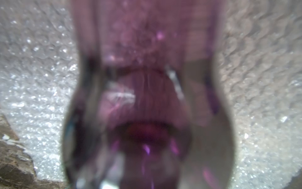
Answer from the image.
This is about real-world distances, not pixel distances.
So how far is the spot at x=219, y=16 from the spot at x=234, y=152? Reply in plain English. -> Straight-line distance, the spot at x=219, y=16 to the spot at x=234, y=152: 116 mm.
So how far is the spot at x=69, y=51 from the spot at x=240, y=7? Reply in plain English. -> Straight-line distance, the spot at x=69, y=51 to the spot at x=240, y=7: 121 mm.
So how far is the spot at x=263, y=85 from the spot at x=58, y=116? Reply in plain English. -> Straight-line distance, the spot at x=263, y=85 to the spot at x=58, y=116: 185 mm.
